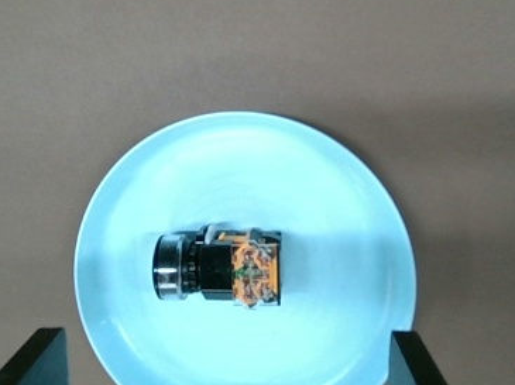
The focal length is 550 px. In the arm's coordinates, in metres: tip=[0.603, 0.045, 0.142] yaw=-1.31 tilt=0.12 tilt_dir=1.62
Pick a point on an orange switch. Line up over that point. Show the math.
Orange switch: pixel (232, 270)
Where the gripper would land: (270, 261)
Gap right in the picture: about -0.020 m
Gap up in the picture: about -0.005 m
Picture right, in the arm's axes = (cos(yaw), sin(yaw)) = (cos(-1.31), sin(-1.31)) = (0.258, -0.966)
Picture up, in the arm's axes = (-sin(yaw), cos(yaw)) = (0.966, 0.258)
Move = gap right * picture right + gap up * picture up = -0.020 * (0.258, -0.966) + (-0.005) * (0.966, 0.258) = (-0.010, 0.018) m
New position = tip + move = (0.603, 0.045) + (-0.010, 0.018) = (0.593, 0.063) m
Distance to move = sqrt((-0.010)^2 + 0.018^2) = 0.021 m
Lined up before moving (within 0.02 m)? 0.021 >= 0.02, so no
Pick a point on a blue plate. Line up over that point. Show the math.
Blue plate: pixel (371, 234)
Where the gripper would land: (270, 261)
Gap right in the picture: about 0.053 m
Gap up in the picture: about 0.010 m
Picture right, in the arm's axes = (cos(yaw), sin(yaw)) = (cos(-1.31), sin(-1.31)) = (0.258, -0.966)
Picture up, in the arm's axes = (-sin(yaw), cos(yaw)) = (0.966, 0.258)
Move = gap right * picture right + gap up * picture up = 0.053 * (0.258, -0.966) + 0.010 * (0.966, 0.258) = (0.023, -0.049) m
New position = tip + move = (0.603, 0.045) + (0.023, -0.049) = (0.626, -0.004) m
Distance to move = sqrt(0.023^2 + (-0.049)^2) = 0.054 m
Lined up before moving (within 0.02 m)? 0.054 >= 0.02, so no
